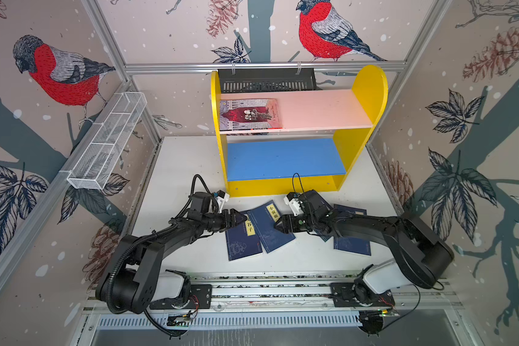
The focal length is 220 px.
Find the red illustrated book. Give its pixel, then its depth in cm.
(236, 114), 72.1 cm
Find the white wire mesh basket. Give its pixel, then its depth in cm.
(118, 122), 85.7 cm
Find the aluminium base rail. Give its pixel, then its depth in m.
(175, 296), 0.626 m
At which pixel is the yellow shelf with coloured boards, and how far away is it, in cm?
(322, 133), 125.6 cm
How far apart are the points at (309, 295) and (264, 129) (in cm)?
58.5
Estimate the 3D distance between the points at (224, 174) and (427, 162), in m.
0.77
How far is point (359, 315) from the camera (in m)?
0.71
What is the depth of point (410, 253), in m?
0.45
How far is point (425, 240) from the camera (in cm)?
48.1
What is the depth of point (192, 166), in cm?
110.5
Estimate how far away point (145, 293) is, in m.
0.43
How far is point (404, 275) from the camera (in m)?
0.48
